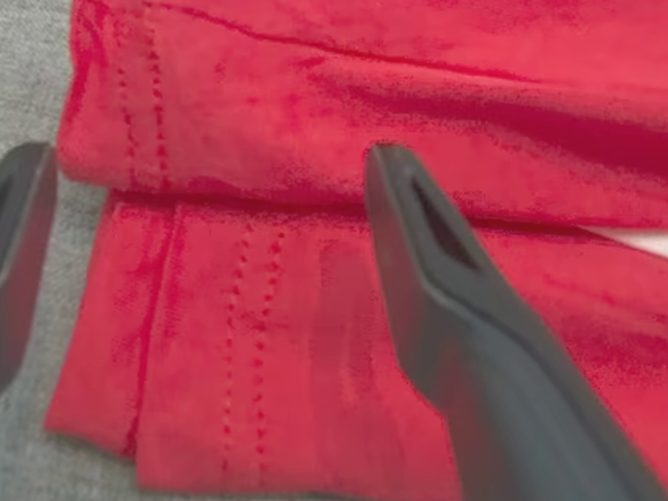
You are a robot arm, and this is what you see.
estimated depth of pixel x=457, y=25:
5 inches
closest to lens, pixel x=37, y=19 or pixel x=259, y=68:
pixel x=259, y=68
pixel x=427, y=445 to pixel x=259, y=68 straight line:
2 inches
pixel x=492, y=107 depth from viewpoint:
5 inches
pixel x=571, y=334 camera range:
5 inches
